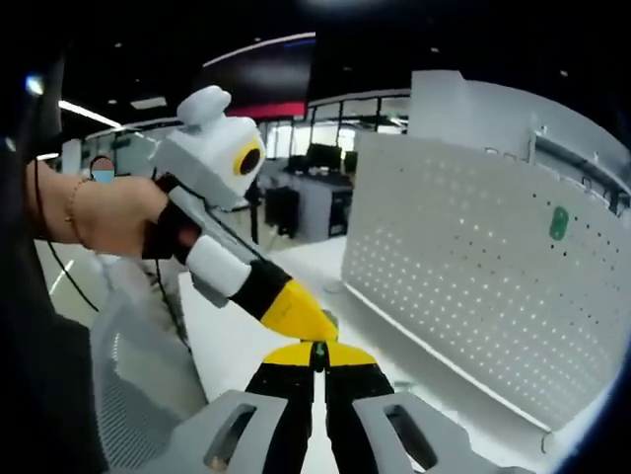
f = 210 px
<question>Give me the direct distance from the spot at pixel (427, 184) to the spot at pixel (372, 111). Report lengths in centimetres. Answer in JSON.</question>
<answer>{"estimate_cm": 403.2}</answer>
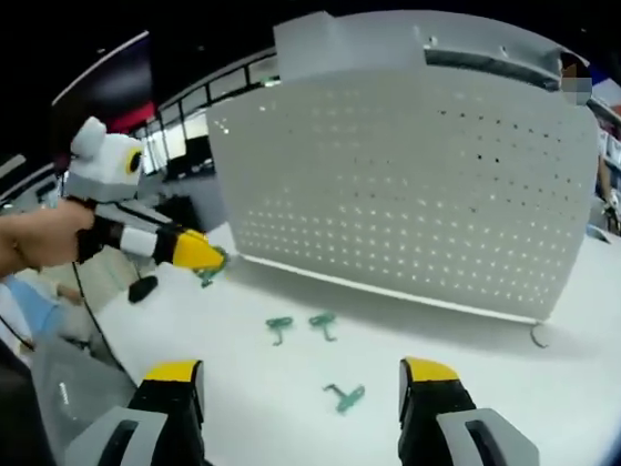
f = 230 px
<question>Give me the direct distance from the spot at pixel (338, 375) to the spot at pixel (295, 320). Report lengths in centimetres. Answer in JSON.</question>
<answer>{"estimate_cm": 13.0}</answer>
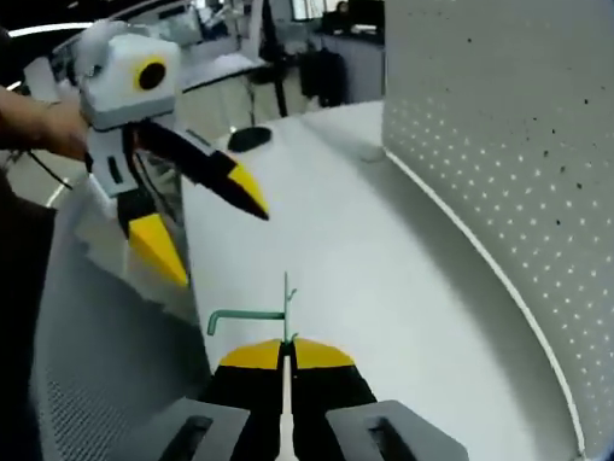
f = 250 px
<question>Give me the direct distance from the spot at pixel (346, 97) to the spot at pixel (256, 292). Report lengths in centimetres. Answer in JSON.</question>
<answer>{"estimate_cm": 261.9}</answer>
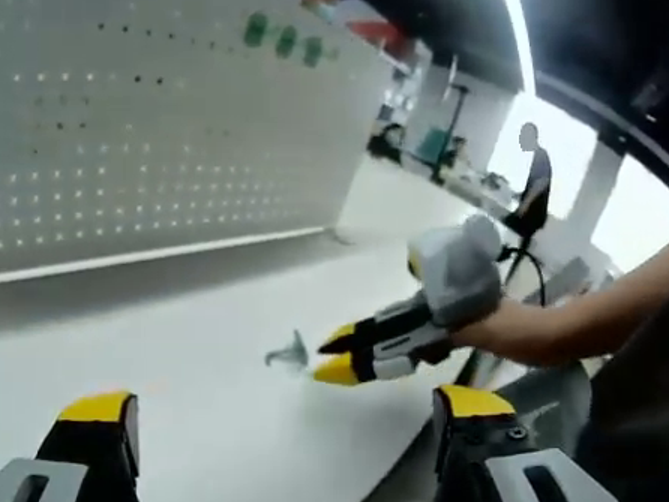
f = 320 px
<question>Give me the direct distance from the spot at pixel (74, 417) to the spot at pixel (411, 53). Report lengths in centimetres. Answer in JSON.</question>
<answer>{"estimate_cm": 530.3}</answer>
